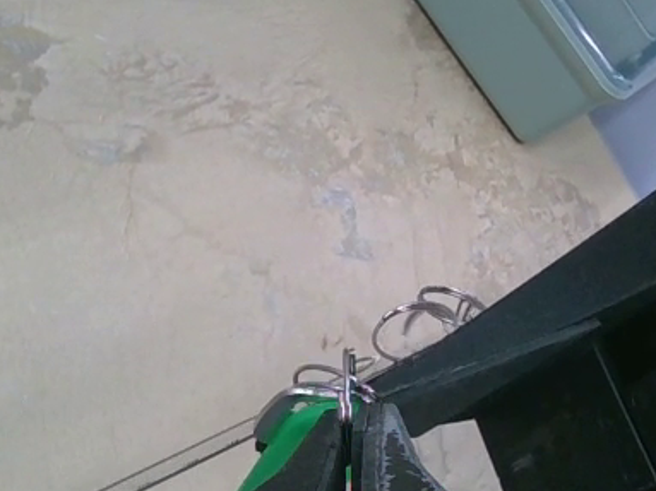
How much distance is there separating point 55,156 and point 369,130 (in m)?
0.230

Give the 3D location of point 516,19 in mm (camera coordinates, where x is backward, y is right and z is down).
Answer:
(-584, 151, -179)

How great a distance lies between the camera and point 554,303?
170mm

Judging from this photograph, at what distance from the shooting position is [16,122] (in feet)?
1.415

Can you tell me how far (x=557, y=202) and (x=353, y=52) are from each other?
22.4 cm

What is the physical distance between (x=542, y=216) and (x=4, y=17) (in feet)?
1.401

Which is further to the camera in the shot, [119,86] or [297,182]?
[297,182]

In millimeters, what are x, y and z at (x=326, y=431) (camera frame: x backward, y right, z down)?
(-125, 0, 32)

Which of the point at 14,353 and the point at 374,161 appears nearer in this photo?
the point at 14,353

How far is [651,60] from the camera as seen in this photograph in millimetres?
544

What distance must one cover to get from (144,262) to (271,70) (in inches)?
7.26

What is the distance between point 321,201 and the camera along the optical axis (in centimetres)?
51.5

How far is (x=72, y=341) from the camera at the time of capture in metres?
0.395

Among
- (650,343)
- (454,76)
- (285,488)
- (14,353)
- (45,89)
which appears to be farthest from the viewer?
(454,76)

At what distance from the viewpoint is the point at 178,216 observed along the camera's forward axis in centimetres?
45.7

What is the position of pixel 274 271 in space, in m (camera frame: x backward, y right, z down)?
(-0.474, -0.032, 0.017)

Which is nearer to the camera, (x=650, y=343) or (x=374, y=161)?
(x=650, y=343)

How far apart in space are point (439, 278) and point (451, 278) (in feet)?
0.042

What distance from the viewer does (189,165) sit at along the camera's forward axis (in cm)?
47.5

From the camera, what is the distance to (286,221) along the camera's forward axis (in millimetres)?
494

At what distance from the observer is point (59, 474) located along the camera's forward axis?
0.365 metres

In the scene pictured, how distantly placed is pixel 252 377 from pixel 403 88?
0.288m

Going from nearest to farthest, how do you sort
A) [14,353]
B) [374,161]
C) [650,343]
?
[650,343] < [14,353] < [374,161]
